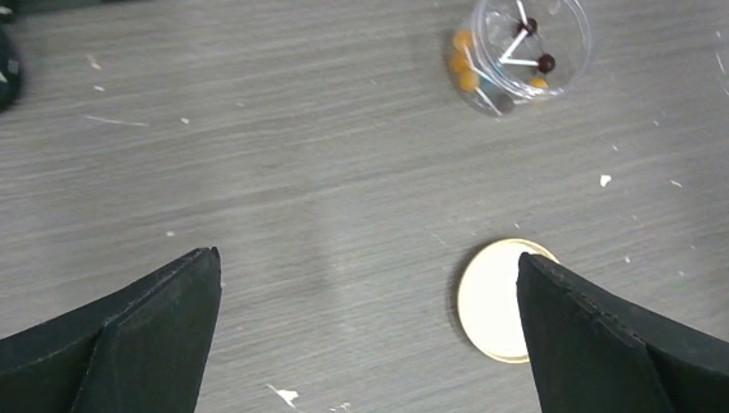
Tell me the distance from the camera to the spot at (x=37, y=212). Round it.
Roughly 0.34 metres.
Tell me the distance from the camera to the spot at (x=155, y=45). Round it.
Roughly 0.36 metres.
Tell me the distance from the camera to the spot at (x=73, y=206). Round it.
Roughly 0.34 metres.
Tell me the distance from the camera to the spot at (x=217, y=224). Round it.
Roughly 0.36 metres.
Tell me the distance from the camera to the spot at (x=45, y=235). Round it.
Roughly 0.34 metres.
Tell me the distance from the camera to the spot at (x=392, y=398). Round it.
Roughly 0.37 metres.
